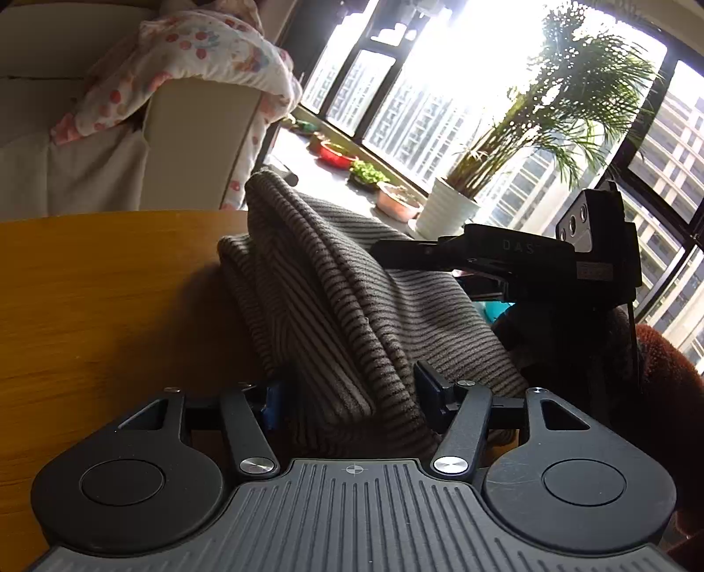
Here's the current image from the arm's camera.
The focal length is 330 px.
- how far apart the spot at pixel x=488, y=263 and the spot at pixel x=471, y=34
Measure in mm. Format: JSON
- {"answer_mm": 2619}
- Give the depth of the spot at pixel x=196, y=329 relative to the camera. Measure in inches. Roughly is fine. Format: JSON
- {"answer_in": 7}
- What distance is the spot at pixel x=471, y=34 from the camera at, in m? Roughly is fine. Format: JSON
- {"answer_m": 1.78}
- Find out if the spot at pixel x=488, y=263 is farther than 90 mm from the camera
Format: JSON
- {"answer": true}
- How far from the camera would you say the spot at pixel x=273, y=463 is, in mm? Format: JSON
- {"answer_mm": 64}
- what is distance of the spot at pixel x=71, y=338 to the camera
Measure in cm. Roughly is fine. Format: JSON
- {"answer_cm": 12}
